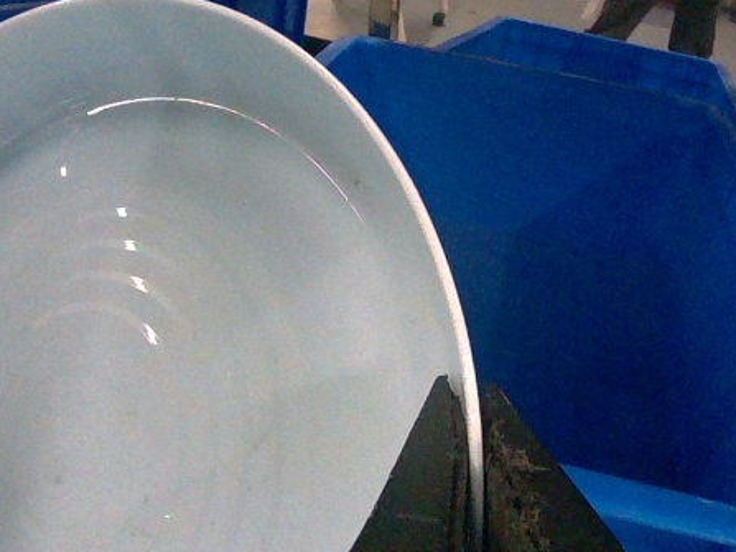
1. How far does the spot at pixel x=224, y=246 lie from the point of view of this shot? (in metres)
0.134 metres
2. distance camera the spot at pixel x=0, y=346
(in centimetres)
14.8 centimetres
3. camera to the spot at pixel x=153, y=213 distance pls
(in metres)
0.141 metres
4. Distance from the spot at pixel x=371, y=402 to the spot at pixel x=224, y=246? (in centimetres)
4.6 centimetres
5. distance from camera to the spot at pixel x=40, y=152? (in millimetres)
149 millimetres
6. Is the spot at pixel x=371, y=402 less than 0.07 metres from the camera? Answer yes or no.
no
